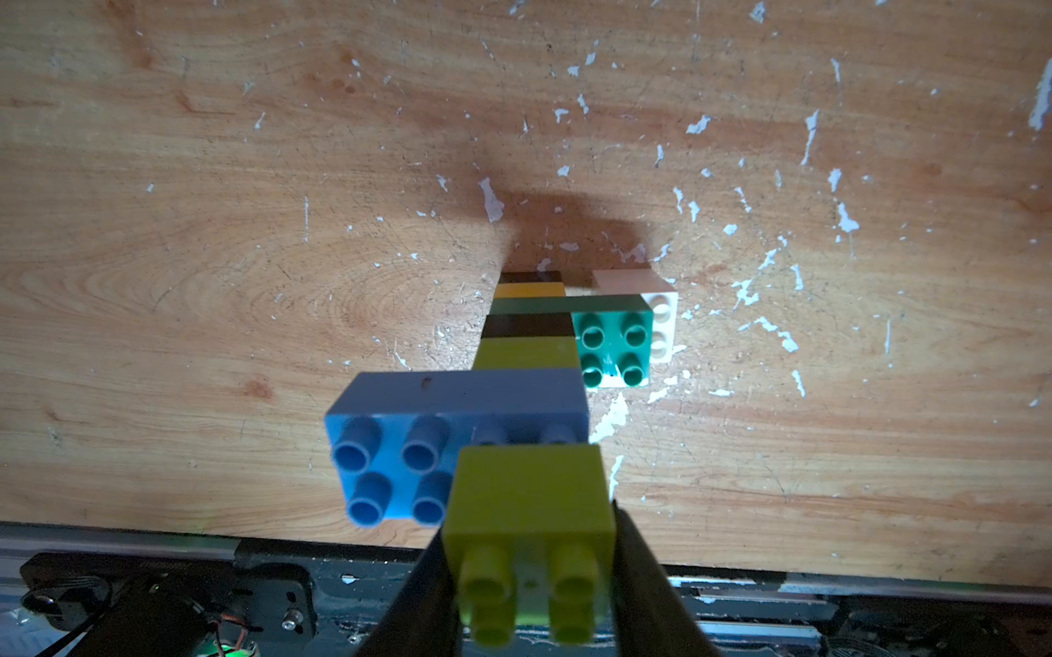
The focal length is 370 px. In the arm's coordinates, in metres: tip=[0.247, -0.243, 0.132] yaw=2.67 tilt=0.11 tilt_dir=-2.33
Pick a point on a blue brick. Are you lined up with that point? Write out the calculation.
Blue brick: at (403, 420)
Going straight down, the gripper lands at: (525, 334)
Gap right in the picture ≈ -0.028 m
Gap up in the picture ≈ 0.032 m (measured in the arm's xy plane; from this camera angle, the point appears below the landing spot)
Picture right, in the arm's axes = (cos(yaw), sin(yaw)) = (cos(2.67), sin(2.67)) = (-0.891, 0.454)
Picture up, in the arm's axes = (-sin(yaw), cos(yaw)) = (-0.454, -0.891)
Move = gap right × picture right + gap up × picture up = -0.028 × (-0.891, 0.454) + 0.032 × (-0.454, -0.891) = (0.010, -0.041) m
Goal = tip + move = (0.247, -0.243) + (0.010, -0.041) = (0.257, -0.284) m
Distance to move = √(0.010² + (-0.041)²) = 0.042 m
Lined up (within 0.02 m)? 0.042 ≥ 0.02, so no
